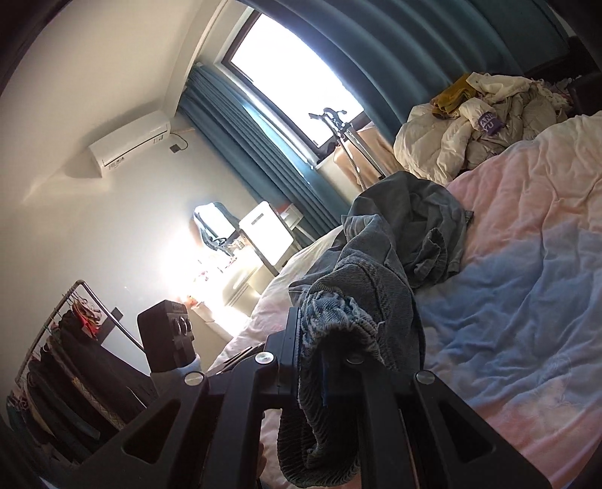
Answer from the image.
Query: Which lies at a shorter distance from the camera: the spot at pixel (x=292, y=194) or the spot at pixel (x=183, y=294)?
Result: The spot at pixel (x=183, y=294).
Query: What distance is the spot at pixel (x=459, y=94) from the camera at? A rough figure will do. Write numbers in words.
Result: Sixty-four centimetres.
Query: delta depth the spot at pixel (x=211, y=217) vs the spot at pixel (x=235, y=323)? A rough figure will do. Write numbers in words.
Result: Forty-seven centimetres.
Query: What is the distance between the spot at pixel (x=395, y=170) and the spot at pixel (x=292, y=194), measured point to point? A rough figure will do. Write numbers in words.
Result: Ninety-three centimetres.
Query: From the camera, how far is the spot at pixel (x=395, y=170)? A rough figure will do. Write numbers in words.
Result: One hundred thirty-five centimetres.
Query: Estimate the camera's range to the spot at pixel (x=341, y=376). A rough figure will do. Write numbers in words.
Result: Eight centimetres.
